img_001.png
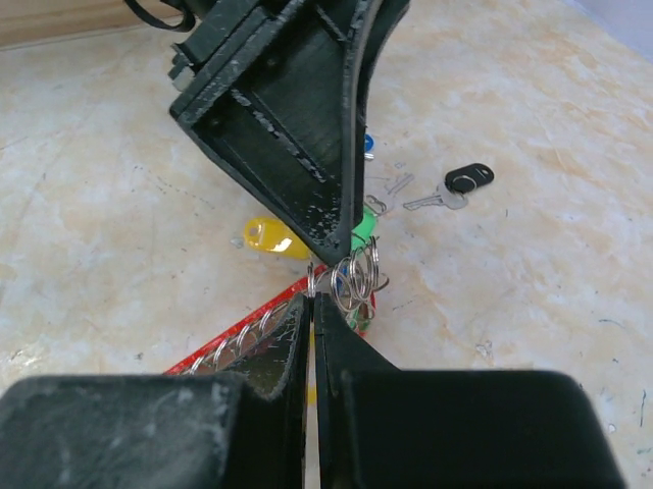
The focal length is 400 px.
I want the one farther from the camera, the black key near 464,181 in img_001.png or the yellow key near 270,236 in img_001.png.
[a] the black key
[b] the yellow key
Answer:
a
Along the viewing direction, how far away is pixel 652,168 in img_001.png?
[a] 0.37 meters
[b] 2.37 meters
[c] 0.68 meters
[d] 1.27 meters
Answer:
a
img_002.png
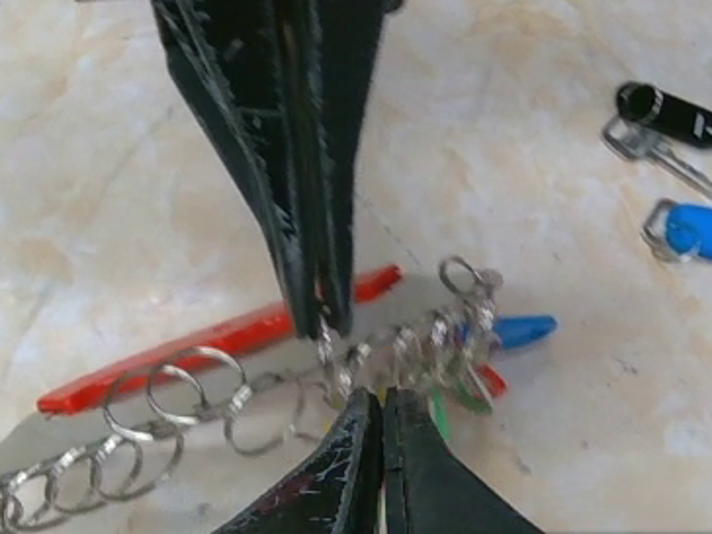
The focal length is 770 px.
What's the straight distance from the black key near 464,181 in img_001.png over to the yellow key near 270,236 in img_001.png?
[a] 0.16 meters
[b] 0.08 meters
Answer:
a
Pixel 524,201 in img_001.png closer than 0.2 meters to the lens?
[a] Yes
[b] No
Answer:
b
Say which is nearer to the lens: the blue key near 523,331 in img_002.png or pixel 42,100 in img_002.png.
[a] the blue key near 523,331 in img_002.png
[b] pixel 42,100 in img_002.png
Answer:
a
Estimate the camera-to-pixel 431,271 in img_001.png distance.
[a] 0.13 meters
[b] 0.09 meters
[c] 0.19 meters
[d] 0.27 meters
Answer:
d
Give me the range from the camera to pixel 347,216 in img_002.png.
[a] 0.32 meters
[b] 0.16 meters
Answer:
b
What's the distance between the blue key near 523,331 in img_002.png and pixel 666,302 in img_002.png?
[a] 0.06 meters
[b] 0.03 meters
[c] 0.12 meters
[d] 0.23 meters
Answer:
a
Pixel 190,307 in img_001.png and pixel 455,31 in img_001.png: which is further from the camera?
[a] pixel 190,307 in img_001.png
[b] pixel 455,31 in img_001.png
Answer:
b
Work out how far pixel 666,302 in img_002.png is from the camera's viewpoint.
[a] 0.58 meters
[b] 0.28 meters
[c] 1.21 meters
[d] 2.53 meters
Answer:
b
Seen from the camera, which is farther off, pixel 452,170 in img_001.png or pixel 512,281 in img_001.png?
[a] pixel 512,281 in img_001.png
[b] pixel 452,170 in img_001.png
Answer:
b
